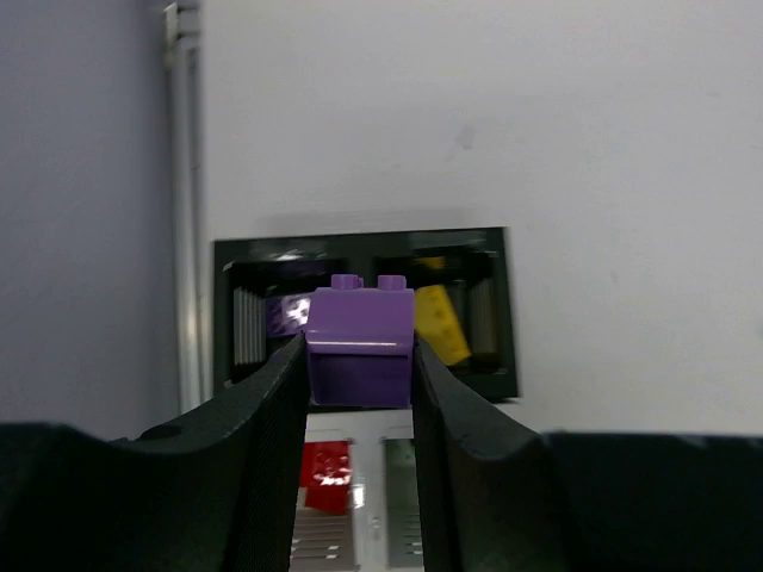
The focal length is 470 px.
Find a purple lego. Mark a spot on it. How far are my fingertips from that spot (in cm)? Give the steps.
Where the fingertips would meet: pixel (361, 344), depth ≈ 14.9 cm
Purple lego: pixel (359, 333), depth ≈ 13.7 cm
Forward = object depth - fingertip depth = 13.7 - 14.9 = -1.2 cm
Right of the fingertips ≈ 0.0 cm
Down from the fingertips ≈ -0.5 cm
Straight-line distance = √(forward² + right² + down²) = √((-1.2)² + 0.0² + (-0.5)²) = 1.3 cm
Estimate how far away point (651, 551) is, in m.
0.03
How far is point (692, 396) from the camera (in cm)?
40.9
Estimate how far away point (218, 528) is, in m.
0.07
